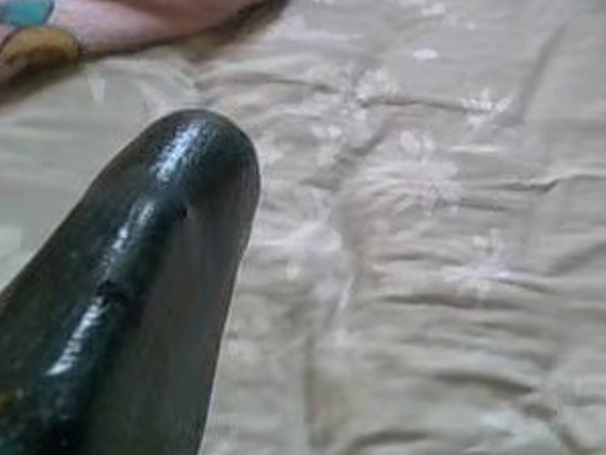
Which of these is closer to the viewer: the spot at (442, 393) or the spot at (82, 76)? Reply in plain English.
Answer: Of the spot at (442, 393) and the spot at (82, 76), the one in front from the camera's view is the spot at (442, 393).
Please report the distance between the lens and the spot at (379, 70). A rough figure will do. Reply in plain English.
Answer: Looking through the camera, the spot at (379, 70) is about 71 cm away.
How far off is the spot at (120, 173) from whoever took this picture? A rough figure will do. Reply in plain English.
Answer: The distance from the camera to the spot at (120, 173) is 9 cm.
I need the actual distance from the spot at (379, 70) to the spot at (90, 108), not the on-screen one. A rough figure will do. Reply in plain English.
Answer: The actual distance between the spot at (379, 70) and the spot at (90, 108) is close to 24 cm.
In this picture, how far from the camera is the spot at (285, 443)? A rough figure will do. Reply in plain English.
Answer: The estimated depth of the spot at (285, 443) from the camera is 46 cm.
